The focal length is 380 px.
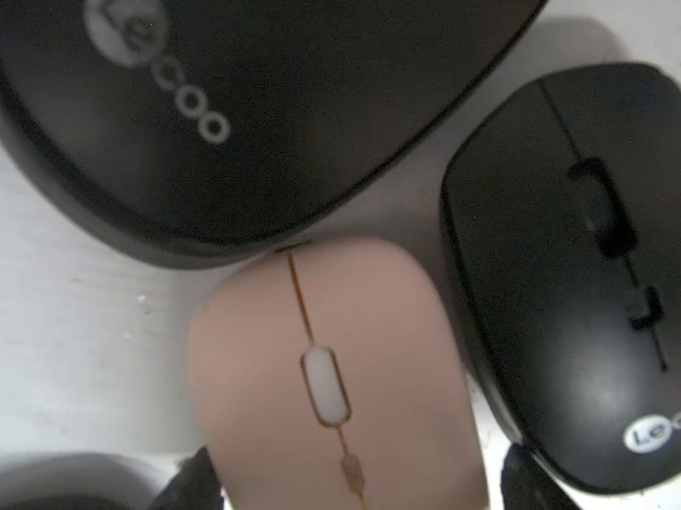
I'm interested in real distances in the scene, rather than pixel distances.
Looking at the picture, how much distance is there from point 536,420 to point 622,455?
0.020 metres

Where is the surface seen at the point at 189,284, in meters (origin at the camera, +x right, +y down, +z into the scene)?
(-0.034, 0.006, 0.088)

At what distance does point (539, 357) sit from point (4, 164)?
108 mm

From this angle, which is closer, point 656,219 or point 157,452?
point 656,219

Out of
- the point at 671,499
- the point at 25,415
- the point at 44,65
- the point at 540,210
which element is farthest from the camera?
the point at 671,499

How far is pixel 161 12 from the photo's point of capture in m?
0.046

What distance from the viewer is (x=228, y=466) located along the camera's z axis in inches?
3.02

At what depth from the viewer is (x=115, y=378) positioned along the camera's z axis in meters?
0.095

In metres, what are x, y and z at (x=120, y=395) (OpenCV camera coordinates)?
(-0.053, 0.032, 0.097)

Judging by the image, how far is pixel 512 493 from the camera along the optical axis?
0.087 metres

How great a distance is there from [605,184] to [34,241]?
0.114 meters

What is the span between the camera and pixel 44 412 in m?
0.096

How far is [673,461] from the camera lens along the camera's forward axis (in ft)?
0.257

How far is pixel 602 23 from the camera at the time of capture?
0.255ft

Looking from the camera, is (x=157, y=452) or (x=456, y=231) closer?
(x=456, y=231)

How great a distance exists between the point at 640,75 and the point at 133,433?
0.136 meters

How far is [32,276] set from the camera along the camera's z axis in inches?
3.33

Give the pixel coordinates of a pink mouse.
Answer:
(334, 384)
